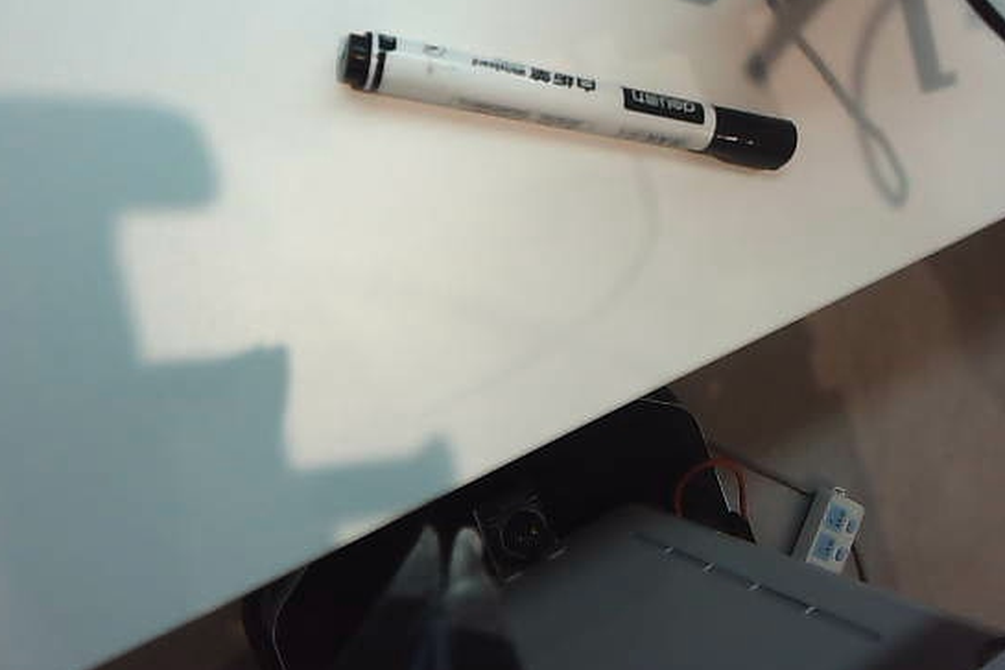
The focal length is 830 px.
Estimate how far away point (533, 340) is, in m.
0.252
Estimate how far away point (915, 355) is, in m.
1.332
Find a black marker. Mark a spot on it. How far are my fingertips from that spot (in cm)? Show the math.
Where the fingertips would meet: at (444, 574), depth ≈ 9.5 cm
Black marker: at (390, 65), depth ≈ 22.4 cm
Forward = object depth − fingertip depth = 22.4 − 9.5 = 12.9 cm
Right of the fingertips ≈ -2.7 cm
Down from the fingertips ≈ -8.4 cm
Total distance = √(forward² + right² + down²) = √(12.9² + (-2.7)² + (-8.4)²) = 15.6 cm
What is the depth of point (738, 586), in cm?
70.6
